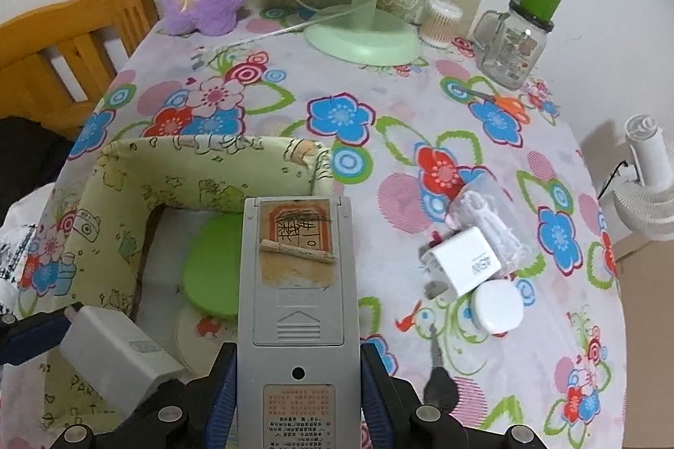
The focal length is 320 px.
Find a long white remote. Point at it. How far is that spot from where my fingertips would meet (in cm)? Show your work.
Where the fingertips would meet: pixel (301, 359), depth ≈ 12.9 cm
Long white remote: pixel (296, 322), depth ≈ 11.3 cm
Ahead = object depth - fingertip depth = 11.3 - 12.9 = -1.6 cm
Right of the fingertips ≈ -0.2 cm
Down from the fingertips ≈ -1.8 cm
Distance = √(ahead² + right² + down²) = √((-1.6)² + (-0.2)² + (-1.8)²) = 2.4 cm
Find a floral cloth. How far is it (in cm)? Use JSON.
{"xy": [410, 133], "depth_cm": 31.8}
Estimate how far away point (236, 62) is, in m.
0.358
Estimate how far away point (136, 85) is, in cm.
34.6
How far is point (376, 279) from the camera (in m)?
0.262
